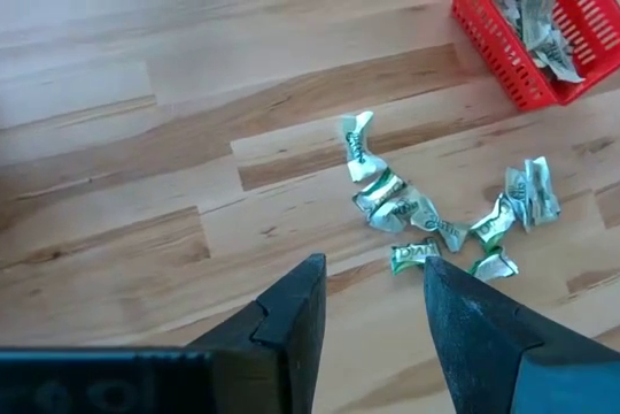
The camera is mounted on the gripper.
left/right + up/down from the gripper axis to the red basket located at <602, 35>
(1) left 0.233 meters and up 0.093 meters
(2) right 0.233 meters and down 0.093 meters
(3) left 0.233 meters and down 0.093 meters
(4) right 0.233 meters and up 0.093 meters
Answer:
(4)
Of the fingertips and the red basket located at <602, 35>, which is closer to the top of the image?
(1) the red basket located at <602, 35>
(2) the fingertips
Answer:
(1)
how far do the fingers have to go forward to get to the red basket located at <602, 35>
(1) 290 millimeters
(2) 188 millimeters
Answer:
(1)
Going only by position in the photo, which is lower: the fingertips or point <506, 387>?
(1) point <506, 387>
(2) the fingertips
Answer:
(1)
